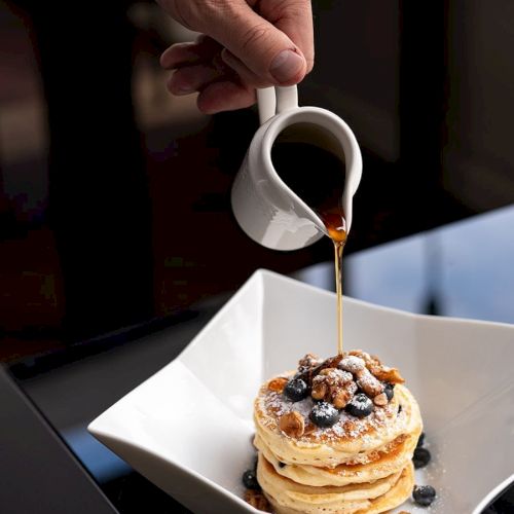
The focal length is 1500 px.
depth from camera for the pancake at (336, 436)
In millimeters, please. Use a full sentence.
The estimated depth of the pancake at (336, 436) from the camera is 834 mm.
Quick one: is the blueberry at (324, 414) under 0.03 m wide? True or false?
True.
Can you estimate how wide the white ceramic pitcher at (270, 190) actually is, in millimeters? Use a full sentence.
The width of the white ceramic pitcher at (270, 190) is 65 mm.
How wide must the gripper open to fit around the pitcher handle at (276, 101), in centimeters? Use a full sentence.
For the pitcher handle at (276, 101), the width is 1.5 cm.
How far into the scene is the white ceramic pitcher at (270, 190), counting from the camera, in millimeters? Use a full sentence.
The white ceramic pitcher at (270, 190) has a depth from the camera of 833 mm.
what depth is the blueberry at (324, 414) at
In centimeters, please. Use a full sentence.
From the viewpoint of this photo, the blueberry at (324, 414) is 83.8 cm away.
